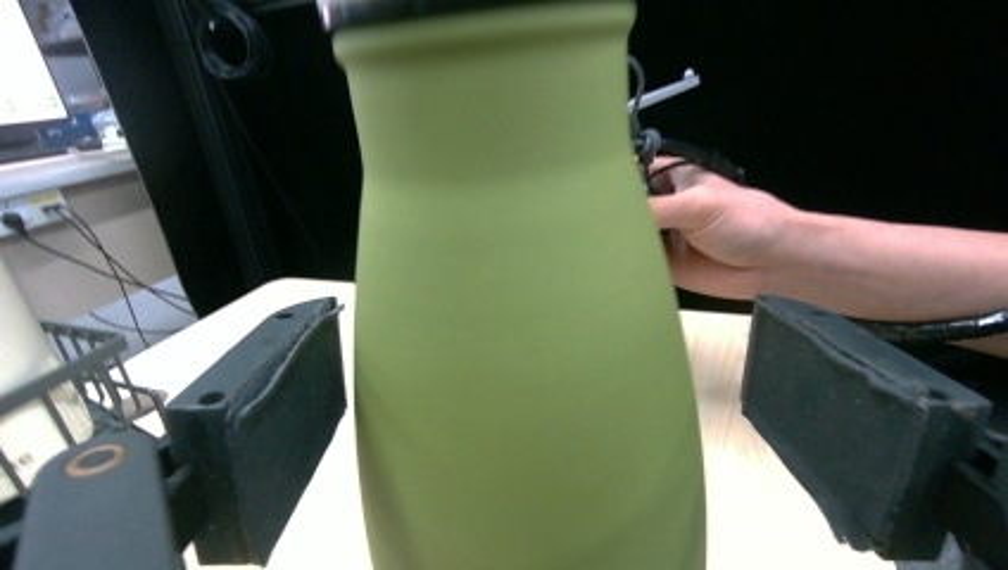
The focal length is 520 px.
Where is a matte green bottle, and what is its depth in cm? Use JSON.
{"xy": [526, 412], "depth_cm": 7.0}
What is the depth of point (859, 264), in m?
0.279
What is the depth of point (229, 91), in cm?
136.2
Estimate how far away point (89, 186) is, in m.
1.421
